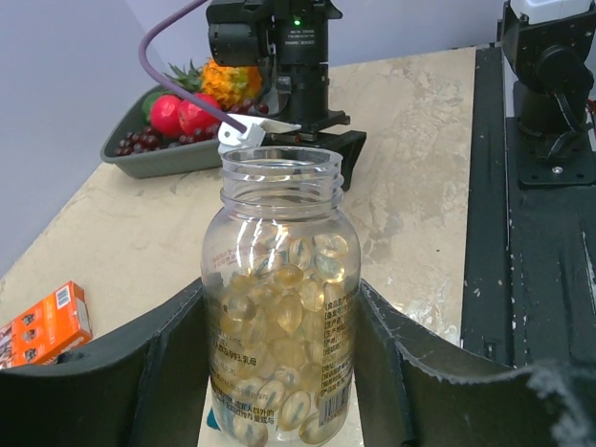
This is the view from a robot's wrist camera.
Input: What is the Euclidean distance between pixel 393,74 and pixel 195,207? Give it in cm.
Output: 40.1 cm.
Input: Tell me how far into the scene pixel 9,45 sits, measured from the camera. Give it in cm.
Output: 62.4 cm.
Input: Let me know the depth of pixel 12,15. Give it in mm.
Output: 628 mm.
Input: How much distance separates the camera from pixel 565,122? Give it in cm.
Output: 38.9 cm.
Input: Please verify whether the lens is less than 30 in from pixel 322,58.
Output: Yes.
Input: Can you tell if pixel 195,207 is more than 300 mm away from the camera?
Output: Yes.
